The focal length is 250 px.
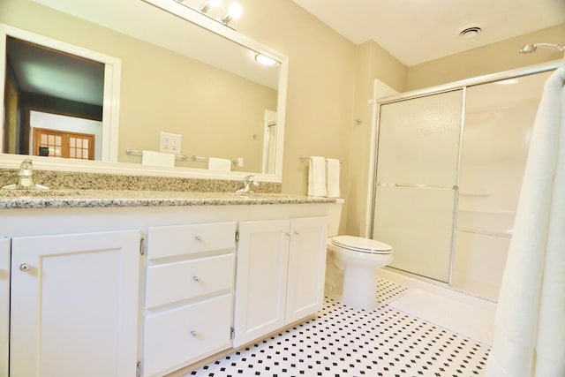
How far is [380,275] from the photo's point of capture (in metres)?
2.52

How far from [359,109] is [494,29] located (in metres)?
1.23

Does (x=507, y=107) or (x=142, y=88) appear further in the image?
(x=507, y=107)

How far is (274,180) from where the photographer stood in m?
1.91

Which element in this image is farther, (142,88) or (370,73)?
(370,73)

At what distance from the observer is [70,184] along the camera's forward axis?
114 centimetres

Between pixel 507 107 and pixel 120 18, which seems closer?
pixel 120 18

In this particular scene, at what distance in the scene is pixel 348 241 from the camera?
190 centimetres

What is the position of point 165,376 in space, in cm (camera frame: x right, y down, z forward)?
(-50, 80, 108)

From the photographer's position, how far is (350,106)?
2518mm

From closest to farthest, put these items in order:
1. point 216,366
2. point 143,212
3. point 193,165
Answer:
1. point 143,212
2. point 216,366
3. point 193,165

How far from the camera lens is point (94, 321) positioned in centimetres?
85

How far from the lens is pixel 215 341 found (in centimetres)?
115

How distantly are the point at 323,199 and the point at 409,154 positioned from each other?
4.46 ft

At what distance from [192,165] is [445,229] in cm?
212

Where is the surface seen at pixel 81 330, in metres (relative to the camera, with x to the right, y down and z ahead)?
(-0.66, 0.47, 0.83)

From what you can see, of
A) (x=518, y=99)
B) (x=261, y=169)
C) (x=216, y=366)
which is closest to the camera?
(x=216, y=366)

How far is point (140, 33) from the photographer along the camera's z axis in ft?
4.34

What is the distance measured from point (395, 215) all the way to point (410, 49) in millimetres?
1682

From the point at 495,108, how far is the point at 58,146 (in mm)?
3407

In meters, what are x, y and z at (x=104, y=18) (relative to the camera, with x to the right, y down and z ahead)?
(-0.85, -0.81, 1.21)

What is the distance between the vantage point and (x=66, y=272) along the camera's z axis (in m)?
0.79

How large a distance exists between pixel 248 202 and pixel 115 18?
112 centimetres
